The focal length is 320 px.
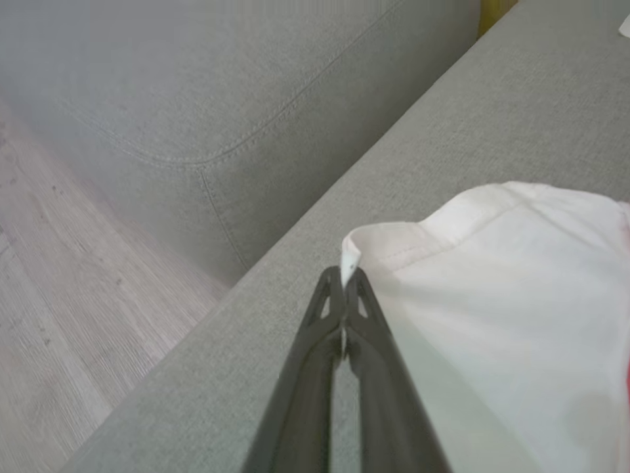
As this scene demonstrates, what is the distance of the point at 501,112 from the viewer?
0.207 m

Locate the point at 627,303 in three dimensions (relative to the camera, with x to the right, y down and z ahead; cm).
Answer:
(14.3, 3.1, 13.0)

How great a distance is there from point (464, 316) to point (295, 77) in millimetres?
265

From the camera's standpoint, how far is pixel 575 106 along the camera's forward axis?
192 millimetres

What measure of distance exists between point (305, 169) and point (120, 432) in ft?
0.818

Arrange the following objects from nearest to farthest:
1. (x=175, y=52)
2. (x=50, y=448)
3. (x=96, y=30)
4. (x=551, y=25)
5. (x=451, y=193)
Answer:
(x=451, y=193), (x=551, y=25), (x=175, y=52), (x=96, y=30), (x=50, y=448)

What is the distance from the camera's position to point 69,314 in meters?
0.624

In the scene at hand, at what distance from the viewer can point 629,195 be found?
0.152 m

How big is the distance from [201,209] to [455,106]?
0.766 ft

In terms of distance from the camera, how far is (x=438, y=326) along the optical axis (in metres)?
0.145

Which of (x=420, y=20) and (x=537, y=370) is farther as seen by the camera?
(x=420, y=20)

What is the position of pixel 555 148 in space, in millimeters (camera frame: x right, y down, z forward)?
(143, -53, 179)

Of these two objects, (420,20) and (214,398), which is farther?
(420,20)

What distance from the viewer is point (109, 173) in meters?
0.351

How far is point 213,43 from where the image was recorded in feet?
1.058

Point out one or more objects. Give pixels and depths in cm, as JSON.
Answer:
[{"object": "garment", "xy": [512, 309], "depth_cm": 14.2}, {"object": "grey sofa", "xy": [480, 125], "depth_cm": 20.7}]

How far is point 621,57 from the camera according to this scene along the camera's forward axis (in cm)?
20.5

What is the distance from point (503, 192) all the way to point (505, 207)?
0.010 m
